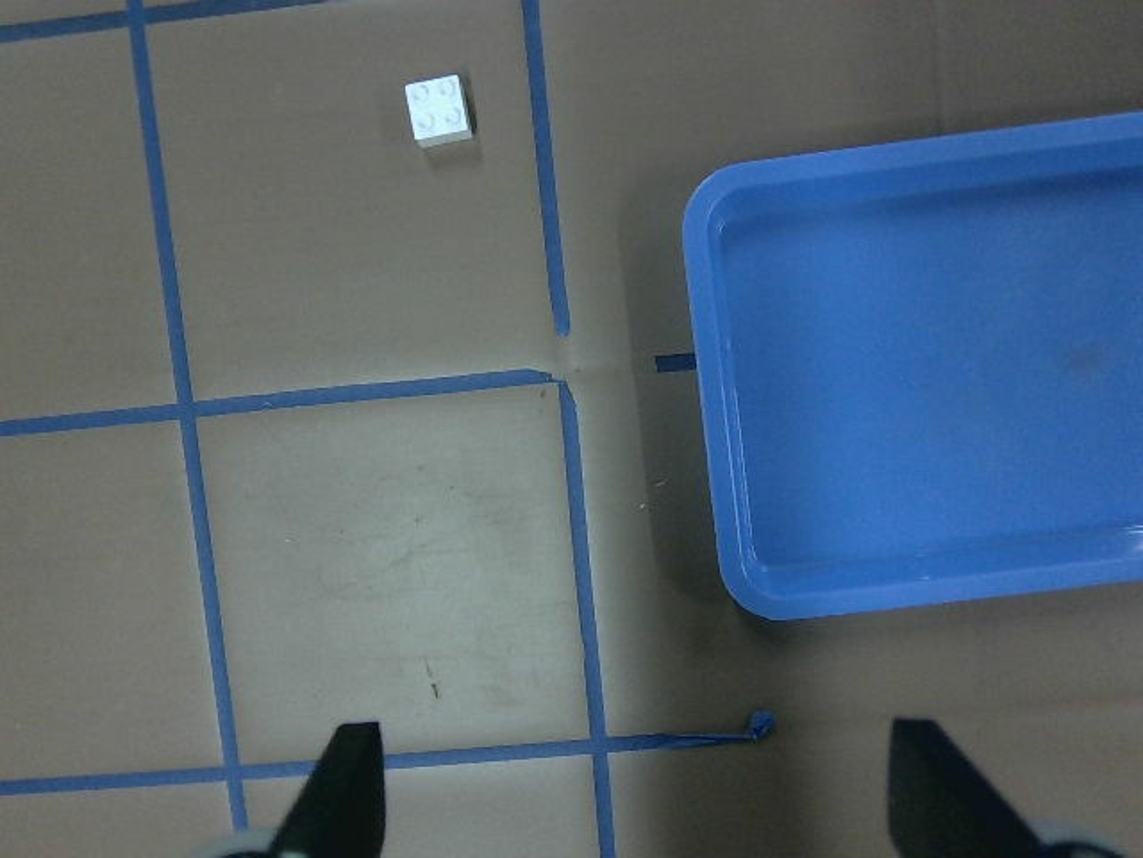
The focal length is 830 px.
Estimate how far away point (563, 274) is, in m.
0.512
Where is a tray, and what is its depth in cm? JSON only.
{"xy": [918, 308], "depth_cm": 50.2}
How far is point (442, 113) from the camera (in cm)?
49.1
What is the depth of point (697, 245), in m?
0.475
